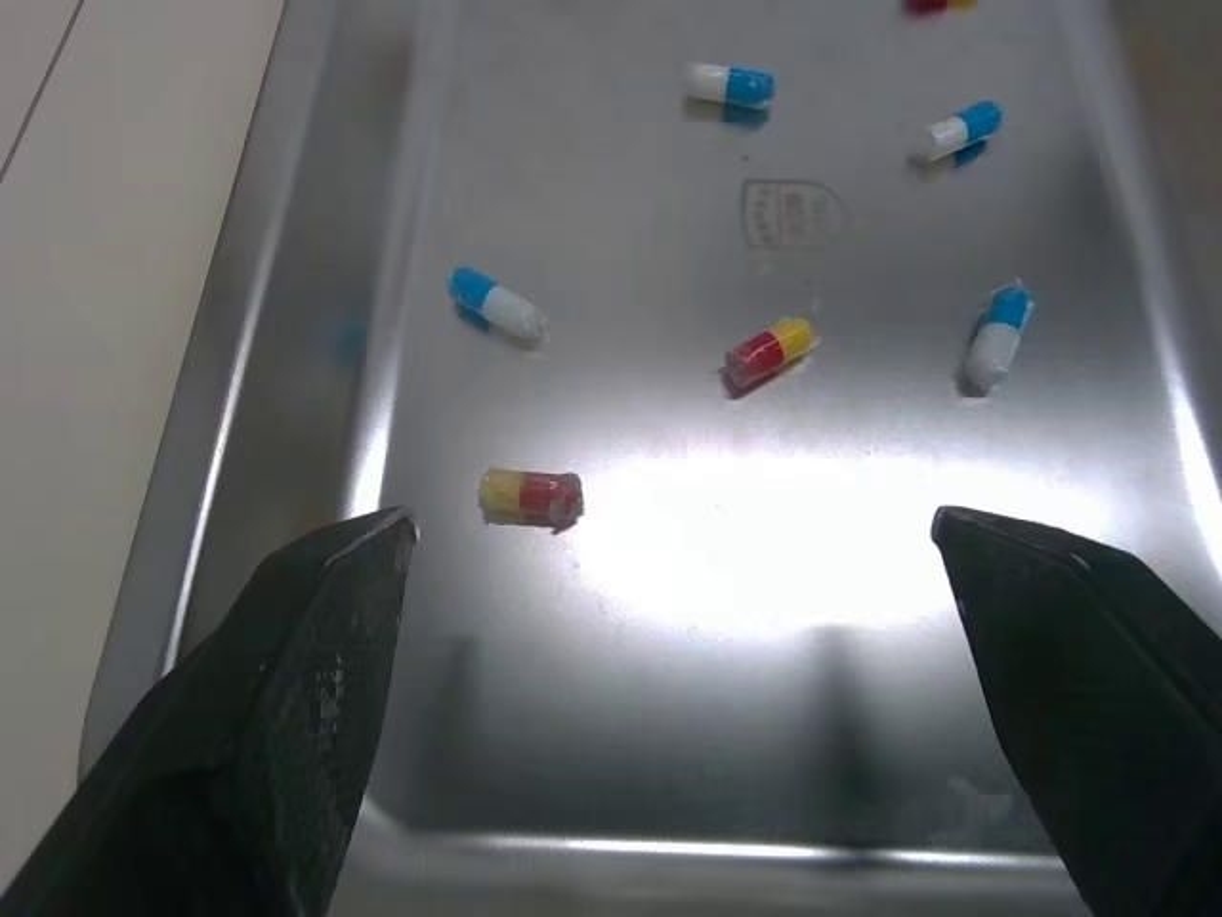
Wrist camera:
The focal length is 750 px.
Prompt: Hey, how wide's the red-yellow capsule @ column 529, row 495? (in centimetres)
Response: 1.0 centimetres

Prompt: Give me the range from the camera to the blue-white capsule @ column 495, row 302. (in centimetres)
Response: Its depth is about 15.5 centimetres.

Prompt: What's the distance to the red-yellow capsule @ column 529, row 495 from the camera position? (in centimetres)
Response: It's about 14.0 centimetres away.

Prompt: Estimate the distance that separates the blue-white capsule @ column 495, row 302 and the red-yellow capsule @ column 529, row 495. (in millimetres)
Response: Somewhere around 43 millimetres.

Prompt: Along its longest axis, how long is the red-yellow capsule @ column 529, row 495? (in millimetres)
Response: Best guess, 20 millimetres.

